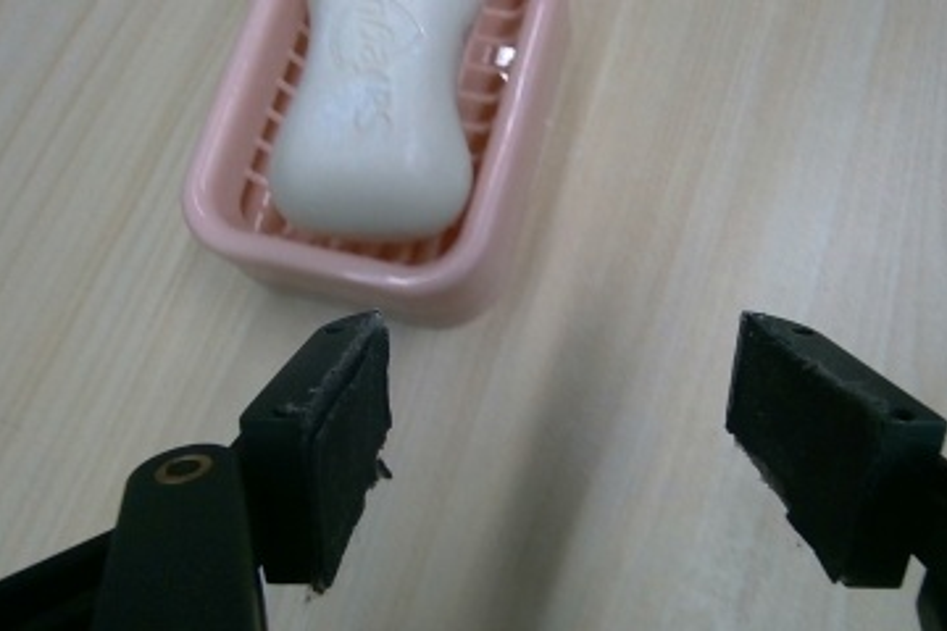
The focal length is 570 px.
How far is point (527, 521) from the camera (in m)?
0.156
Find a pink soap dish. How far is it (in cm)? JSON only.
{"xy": [430, 280], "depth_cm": 14.0}
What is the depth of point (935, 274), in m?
0.164
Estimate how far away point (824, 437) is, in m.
0.076
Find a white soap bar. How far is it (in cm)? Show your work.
Pixel: (372, 161)
Edge pixels: (288, 113), (459, 121)
Size in pixels = √((459 − 288)² + (121 − 113)²) = 171 px
Physical size ≈ 4.1 cm
Depth = focal length × physical size / size in pixels = 570 × 4.1 / 171 = 13.7 cm
